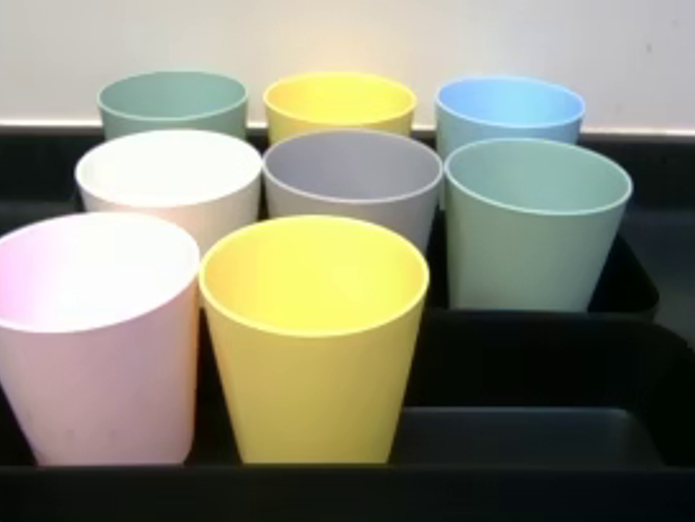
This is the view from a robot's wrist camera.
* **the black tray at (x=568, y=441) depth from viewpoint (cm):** 33.4
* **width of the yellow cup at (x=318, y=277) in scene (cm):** 6.2
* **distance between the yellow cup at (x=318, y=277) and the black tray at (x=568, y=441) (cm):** 12.3
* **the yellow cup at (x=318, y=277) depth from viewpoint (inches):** 11.9
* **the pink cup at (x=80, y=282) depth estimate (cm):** 29.1
